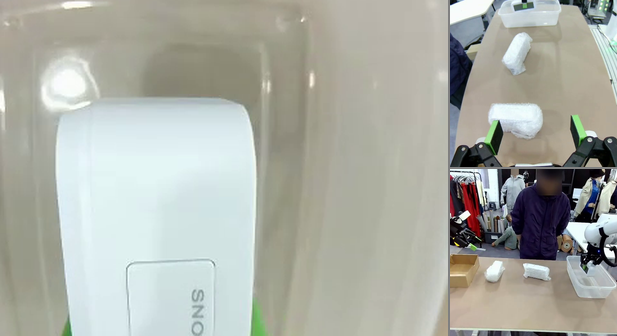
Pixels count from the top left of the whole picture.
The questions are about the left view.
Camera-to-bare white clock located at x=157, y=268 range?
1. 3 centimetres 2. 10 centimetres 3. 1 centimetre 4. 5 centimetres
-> 2. 10 centimetres
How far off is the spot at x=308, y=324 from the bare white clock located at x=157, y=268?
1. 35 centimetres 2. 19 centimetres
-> 2. 19 centimetres
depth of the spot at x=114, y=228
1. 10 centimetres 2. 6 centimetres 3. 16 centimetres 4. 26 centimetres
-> 1. 10 centimetres
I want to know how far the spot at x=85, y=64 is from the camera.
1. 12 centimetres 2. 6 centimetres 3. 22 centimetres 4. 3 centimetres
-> 3. 22 centimetres
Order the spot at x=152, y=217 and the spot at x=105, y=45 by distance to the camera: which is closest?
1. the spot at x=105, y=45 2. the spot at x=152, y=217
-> 2. the spot at x=152, y=217
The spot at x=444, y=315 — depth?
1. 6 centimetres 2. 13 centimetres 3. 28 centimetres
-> 3. 28 centimetres
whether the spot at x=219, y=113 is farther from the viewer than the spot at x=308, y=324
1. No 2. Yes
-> 1. No
